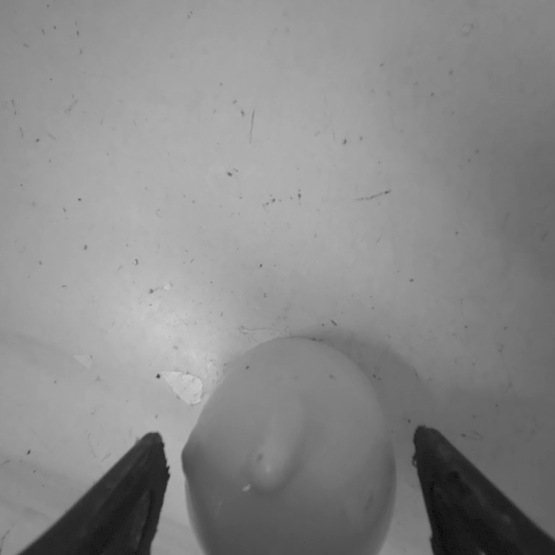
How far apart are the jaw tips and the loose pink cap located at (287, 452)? Distance is 24 mm.
